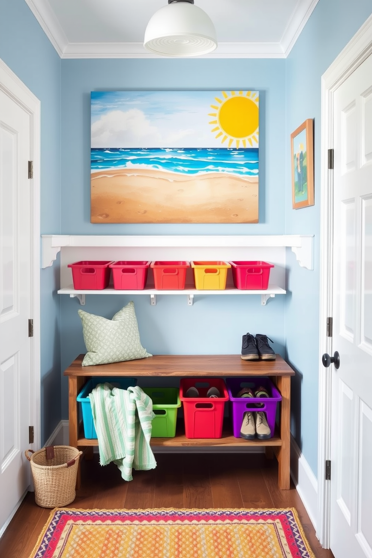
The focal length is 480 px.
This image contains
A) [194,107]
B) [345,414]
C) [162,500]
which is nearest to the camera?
[345,414]

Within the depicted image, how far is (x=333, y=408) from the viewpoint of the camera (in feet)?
7.11

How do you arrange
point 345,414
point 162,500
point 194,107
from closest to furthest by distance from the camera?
point 345,414 < point 162,500 < point 194,107

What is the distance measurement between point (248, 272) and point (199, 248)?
41 cm

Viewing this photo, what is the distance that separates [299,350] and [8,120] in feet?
6.39

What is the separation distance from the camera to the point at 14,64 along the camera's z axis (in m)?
2.23

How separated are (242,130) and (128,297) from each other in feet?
4.30

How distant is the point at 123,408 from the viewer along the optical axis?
264 centimetres

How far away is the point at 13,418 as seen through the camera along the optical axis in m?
2.40

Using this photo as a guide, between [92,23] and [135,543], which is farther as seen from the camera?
[92,23]

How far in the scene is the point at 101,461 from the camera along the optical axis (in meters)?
2.63

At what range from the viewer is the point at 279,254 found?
315 centimetres

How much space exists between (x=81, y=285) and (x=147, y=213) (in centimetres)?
63

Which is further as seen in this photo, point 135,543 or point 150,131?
point 150,131

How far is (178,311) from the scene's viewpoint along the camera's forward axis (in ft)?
10.4

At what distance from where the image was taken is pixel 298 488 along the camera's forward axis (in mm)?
2672

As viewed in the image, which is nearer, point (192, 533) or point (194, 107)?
point (192, 533)

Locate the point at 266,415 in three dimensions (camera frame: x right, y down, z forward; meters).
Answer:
(0.47, 0.79, 2.77)

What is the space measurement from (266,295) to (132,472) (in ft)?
4.53

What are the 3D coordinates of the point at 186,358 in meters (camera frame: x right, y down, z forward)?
(0.00, 0.51, 3.05)

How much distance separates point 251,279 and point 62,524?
166 cm

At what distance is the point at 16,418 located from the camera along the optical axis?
2439 mm

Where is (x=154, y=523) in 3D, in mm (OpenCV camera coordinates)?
(-154, 1188, 2320)
